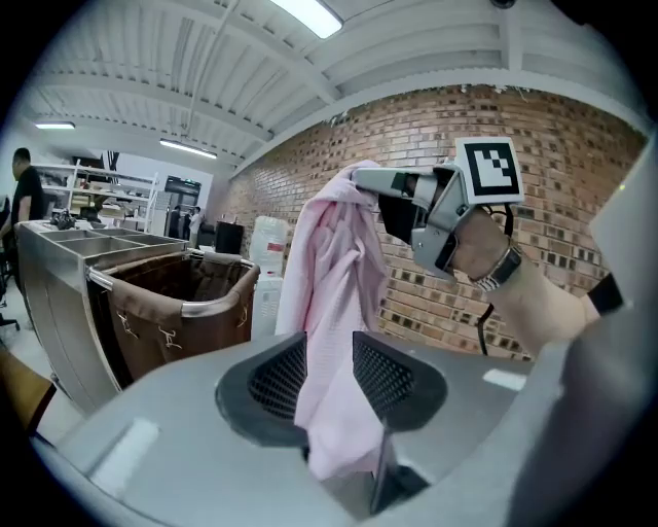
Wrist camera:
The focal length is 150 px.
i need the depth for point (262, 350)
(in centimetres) 6.4 centimetres
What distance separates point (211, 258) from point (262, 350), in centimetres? 61.0 centimetres
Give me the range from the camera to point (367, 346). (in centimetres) 8.3 centimetres
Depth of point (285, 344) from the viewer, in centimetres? 7.5 centimetres
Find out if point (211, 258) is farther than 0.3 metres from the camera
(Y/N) Y
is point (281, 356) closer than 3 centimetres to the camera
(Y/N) N
